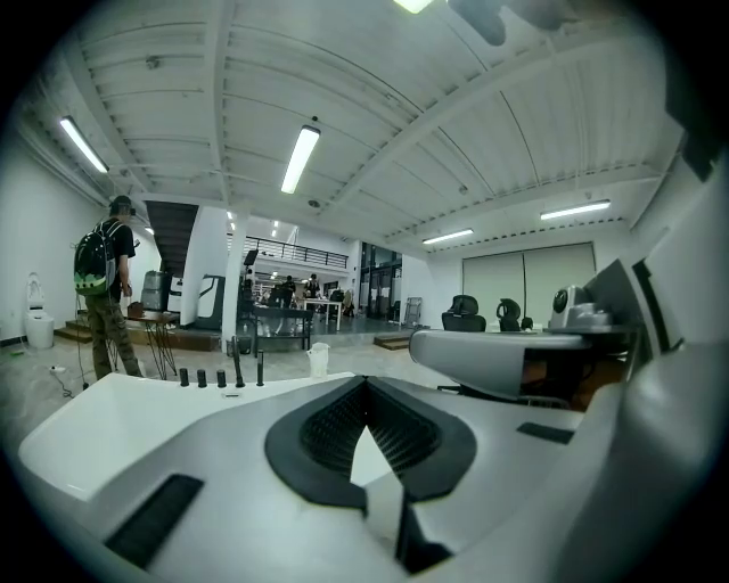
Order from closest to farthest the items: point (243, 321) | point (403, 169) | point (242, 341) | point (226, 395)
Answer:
point (226, 395) < point (403, 169) < point (242, 341) < point (243, 321)

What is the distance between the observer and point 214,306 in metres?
2.699

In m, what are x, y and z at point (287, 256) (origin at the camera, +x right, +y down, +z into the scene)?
(-2.782, -1.295, 5.990)

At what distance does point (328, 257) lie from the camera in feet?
19.955

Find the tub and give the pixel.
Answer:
(68,420)

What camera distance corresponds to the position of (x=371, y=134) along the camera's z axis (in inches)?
59.84

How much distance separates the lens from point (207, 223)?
107.84 inches

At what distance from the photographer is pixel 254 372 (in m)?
2.026

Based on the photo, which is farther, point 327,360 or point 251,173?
point 251,173

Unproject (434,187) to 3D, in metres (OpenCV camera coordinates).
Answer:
(1.099, -1.614, 2.308)

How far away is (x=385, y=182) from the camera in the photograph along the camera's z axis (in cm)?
235.9

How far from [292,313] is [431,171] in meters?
3.112

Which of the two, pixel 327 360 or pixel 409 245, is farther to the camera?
pixel 409 245

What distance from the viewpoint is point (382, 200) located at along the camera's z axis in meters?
2.861

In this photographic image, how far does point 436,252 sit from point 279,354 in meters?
5.241

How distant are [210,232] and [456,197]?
493.7 cm

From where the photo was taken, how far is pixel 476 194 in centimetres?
226.2

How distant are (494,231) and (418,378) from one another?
3.699 metres

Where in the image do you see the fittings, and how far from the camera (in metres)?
[238,370], 0.719 metres
